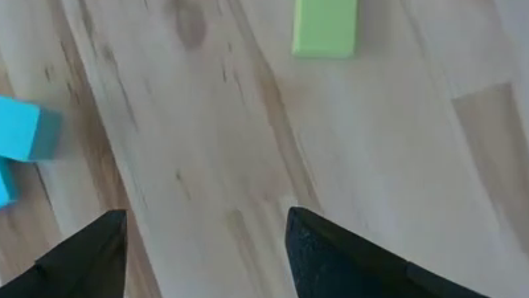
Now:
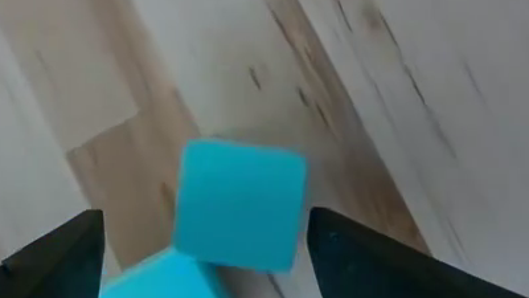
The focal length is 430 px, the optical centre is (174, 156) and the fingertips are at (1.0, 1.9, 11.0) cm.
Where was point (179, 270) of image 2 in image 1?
out of view
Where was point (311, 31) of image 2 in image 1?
[78, 54]
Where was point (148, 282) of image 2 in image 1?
out of view
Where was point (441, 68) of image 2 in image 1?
[135, 82]
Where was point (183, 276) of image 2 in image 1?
out of view
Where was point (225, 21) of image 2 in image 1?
[37, 42]
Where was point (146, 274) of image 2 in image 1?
out of view
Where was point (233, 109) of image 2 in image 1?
[34, 88]
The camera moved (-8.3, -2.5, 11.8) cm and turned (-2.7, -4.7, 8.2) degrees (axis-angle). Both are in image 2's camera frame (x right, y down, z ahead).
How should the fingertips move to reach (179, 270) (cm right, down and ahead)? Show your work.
In image 1: out of view, so can't triangulate
Depth by eye ≈ 12.1 cm
Right of the camera = (x − centre x) × depth / focal length = (179 − 174) × 12.1 / 430 = 0.1 cm
Down from the camera = (y − centre y) × depth / focal length = (270 − 156) × 12.1 / 430 = 3.2 cm
From the fingertips = (right, down, depth) − fingertips = (0.1, 3.2, 12.1) − (1.0, 1.9, 11.0) = (-0.9, 1.3, 1.1) cm
Between the fingers? maybe
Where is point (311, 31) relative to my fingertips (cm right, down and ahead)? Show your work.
In image 1: (78, 54)
Lens distortion: small
Without the rotation = (78, 54) rotated by (2.7, 4.7, -8.2) degrees = (99, 46)
Parallax in x = 99 − 311 = -212 px
Pixels from centre = 99 − 174 = -75 px
Depth = (focal length × move right − pixels from centre × move ahead) / parallax = (430 × (-8.3) − (-75) × 11.8) / (-212) = (-3569 − (-885)) / (-212) = -2684 / (-212) = 12.7 cm
Right of the camera = (x − centre x) × depth / focal length = (311 − 174) × 12.7 / 430 = 4.0 cm
Down from the camera = (y − centre y) × depth / focal length = (31 − 156) × 12.7 / 430 = -3.7 cm
From the fingertips = (right, down, depth) − fingertips = (4.0, -3.7, 12.7) − (1.0, 1.9, 11.0) = (3.0, -5.6, 1.7) cm
Between the fingers? no
